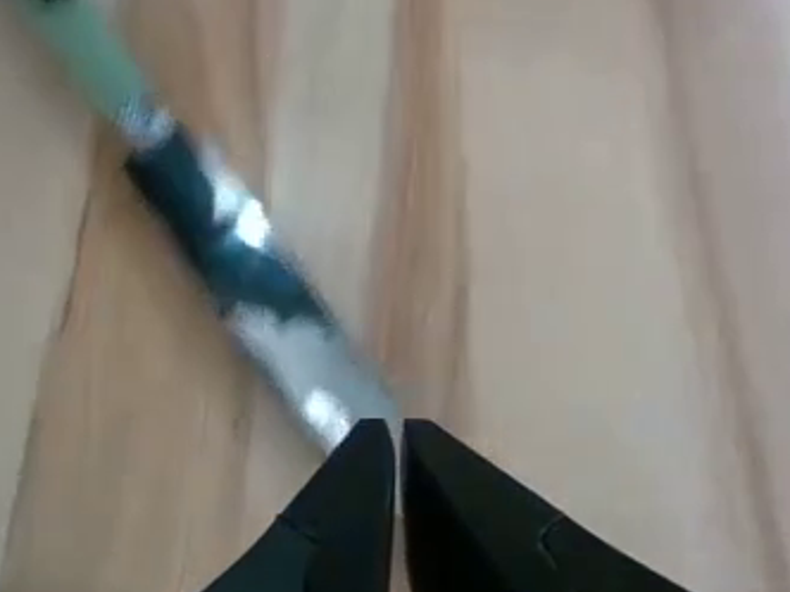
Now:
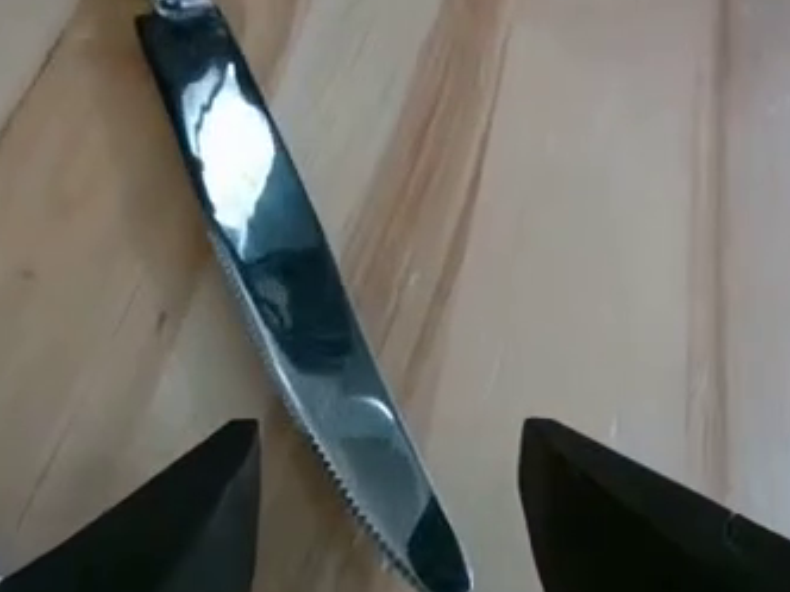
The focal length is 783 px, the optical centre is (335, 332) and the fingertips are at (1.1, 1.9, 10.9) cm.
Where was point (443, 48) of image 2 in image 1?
[402, 99]
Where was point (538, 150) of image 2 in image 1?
[512, 166]
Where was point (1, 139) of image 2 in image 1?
[66, 315]
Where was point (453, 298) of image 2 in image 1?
[469, 328]
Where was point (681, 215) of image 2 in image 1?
[656, 177]
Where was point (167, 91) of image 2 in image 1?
[183, 233]
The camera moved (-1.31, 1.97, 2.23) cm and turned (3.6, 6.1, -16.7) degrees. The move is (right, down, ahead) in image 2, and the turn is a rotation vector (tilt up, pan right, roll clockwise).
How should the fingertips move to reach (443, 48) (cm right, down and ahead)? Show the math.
Match in image 1: (402, 99)
Lens distortion: small
With the camera's turn undone = (402, 99) rotated by (-3.6, -6.1, 16.7) degrees = (375, 169)
Shift in y = 169 − 48 = 121 px
Pixels from centre = 169 − 332 = -163 px
Depth = (focal length × move down − pixels from centre × move ahead) / shift = (783 × 1.97 − (-163) × 2.23) / 121 = (1542.51 − (-363.49)) / 121 = 1906 / 121 = 15.8 cm
Right of the camera = (x − centre x) × depth / focal length = (443 − 335) × 15.8 / 783 = 2.2 cm
Down from the camera = (y − centre y) × depth / focal length = (48 − 332) × 15.8 / 783 = -5.7 cm
From the fingertips = (right, down, depth) − fingertips = (2.2, -5.7, 15.8) − (1.1, 1.9, 10.9) = (1.1, -7.6, 4.9) cm
Between the fingers? no
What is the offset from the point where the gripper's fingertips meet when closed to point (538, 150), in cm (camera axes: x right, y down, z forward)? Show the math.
Match in image 1: (512, 166)
Lens distortion: small
With the camera's turn undone = (512, 166) rotated by (-3.6, -6.1, 16.7) degrees = (458, 263)
Shift in y = 263 − 150 = 113 px
Pixels from centre = 263 − 332 = -69 px
Depth = (focal length × move down − pixels from centre × move ahead) / shift = (783 × 1.97 − (-69) × 2.23) / 113 = (1542.51 − (-153.87)) / 113 = 1696.38 / 113 = 15.0 cm
Right of the camera = (x − centre x) × depth / focal length = (538 − 335) × 15.0 / 783 = 3.9 cm
Down from the camera = (y − centre y) × depth / focal length = (150 − 332) × 15.0 / 783 = -3.5 cm
From the fingertips = (right, down, depth) − fingertips = (3.9, -3.5, 15.0) − (1.1, 1.9, 10.9) = (2.8, -5.4, 4.1) cm
Between the fingers? no
